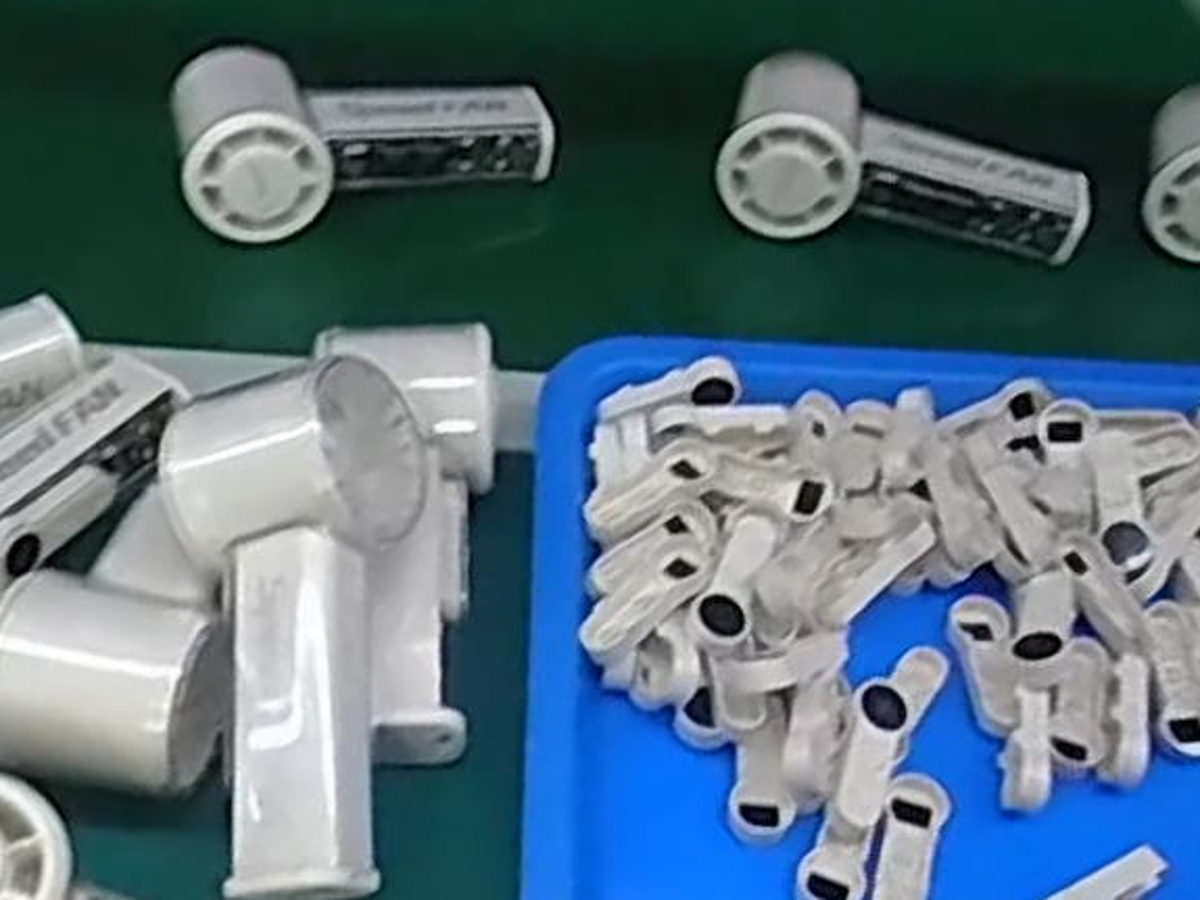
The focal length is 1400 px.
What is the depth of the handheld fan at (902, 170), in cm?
58.5
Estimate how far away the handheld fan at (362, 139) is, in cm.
58.3
